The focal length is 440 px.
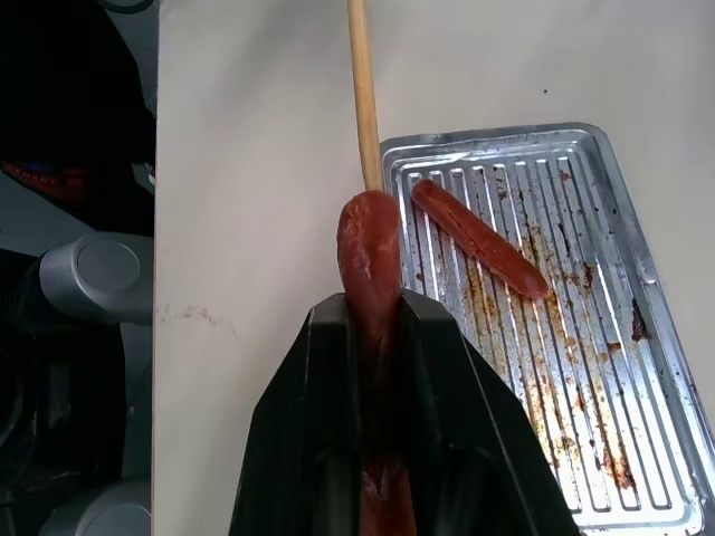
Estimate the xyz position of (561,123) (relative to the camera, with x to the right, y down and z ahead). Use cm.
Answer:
(12.5, -8.5, 26.0)

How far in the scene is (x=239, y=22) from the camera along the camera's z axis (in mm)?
339

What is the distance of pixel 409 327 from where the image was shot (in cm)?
7.6

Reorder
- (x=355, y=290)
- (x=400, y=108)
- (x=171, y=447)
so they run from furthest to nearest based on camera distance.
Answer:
(x=400, y=108), (x=171, y=447), (x=355, y=290)

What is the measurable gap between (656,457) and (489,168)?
168 mm

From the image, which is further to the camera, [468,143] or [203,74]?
[203,74]

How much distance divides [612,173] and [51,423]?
0.414m

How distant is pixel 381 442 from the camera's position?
0.083 meters

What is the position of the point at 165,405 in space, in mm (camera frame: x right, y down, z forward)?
(-101, 76, 241)

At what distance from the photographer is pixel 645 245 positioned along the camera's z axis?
23.1 centimetres

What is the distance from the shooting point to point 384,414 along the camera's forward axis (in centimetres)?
8.4

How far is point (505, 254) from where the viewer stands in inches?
9.09

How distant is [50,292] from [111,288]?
49 mm

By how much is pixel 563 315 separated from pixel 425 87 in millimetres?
170

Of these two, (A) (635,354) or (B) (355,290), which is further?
(A) (635,354)

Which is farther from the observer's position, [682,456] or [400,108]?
[400,108]

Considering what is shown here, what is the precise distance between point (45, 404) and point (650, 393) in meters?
0.391

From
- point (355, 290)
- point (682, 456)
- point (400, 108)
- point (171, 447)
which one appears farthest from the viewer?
point (400, 108)

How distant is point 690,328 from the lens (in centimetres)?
22.1

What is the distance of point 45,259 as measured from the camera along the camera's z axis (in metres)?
0.405

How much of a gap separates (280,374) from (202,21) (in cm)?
36.0

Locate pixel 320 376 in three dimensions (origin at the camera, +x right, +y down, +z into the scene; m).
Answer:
(-0.004, 0.016, 0.066)

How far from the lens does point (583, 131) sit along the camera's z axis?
0.844 ft
